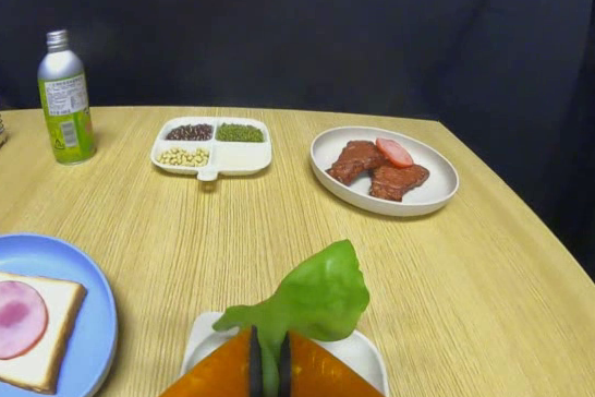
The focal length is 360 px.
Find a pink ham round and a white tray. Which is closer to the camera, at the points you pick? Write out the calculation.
Pink ham round: at (4, 313), depth ≈ 19.7 cm
White tray: at (242, 158), depth ≈ 46.1 cm
Compare the depths: 19.7 < 46.1
Closer: pink ham round
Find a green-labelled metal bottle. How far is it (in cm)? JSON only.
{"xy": [62, 68], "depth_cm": 36.4}
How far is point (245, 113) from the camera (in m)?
0.640
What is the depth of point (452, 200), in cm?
43.9
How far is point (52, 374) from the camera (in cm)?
17.6
